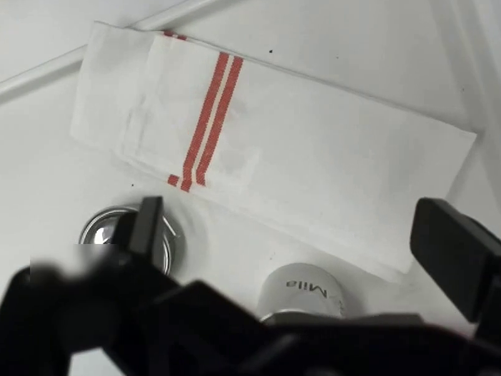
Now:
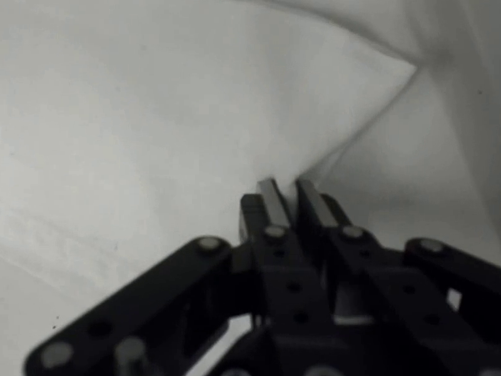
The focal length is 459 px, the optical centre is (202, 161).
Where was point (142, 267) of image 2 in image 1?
[336, 224]
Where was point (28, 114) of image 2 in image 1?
[280, 146]
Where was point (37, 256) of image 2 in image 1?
[272, 219]
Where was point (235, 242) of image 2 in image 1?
[389, 212]
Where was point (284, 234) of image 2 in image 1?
on the gripper
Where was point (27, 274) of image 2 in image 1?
[259, 229]
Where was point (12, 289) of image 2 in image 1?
[247, 238]
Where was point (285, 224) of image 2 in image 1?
on the gripper
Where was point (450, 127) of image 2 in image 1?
[487, 167]
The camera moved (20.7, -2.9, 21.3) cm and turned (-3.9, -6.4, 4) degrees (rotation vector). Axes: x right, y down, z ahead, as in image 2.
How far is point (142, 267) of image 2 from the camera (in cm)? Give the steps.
In image 1: (336, 224)
Lens distortion: small
With the camera's turn undone = (336, 224) rotated by (3.9, 6.4, -4) degrees = (396, 183)
Shift in x = 396 - 142 = 254 px
Pixels from centre = 396 - 202 = 194 px
Depth = (focal length · move right - pixels from centre · move ahead) / shift = (459 · 20.7 - 194 · 21.3) / 254 = (9501.3 - 4132.2) / 254 = 5369.1 / 254 = 21.1 cm
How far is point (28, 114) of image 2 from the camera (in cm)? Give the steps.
In image 1: (280, 146)
Lens distortion: small
With the camera's turn undone = (280, 146) rotated by (3.9, 6.4, -4) degrees = (332, 106)
Shift in x = 332 - 28 = 304 px
Pixels from centre = 332 - 202 = 130 px
Depth = (focal length · move right - pixels from centre · move ahead) / shift = (459 · 20.7 - 130 · 21.3) / 304 = (9501.3 - 2769) / 304 = 6732.3 / 304 = 22.1 cm
